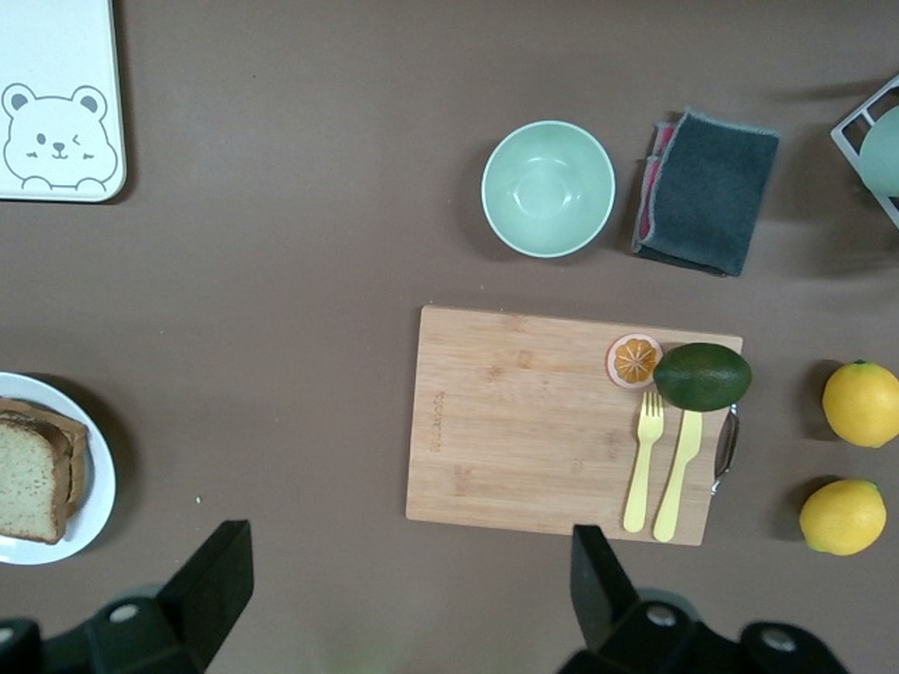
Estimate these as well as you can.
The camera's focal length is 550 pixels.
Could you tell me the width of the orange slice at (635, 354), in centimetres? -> 5.1 centimetres.
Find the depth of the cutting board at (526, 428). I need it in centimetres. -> 57.1 centimetres.
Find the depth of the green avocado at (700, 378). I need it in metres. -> 0.497 metres.
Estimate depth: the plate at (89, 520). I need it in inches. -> 23.5 inches.
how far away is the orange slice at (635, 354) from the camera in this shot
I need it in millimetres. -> 549 millimetres.
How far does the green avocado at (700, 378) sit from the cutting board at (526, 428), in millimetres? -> 177 millimetres.
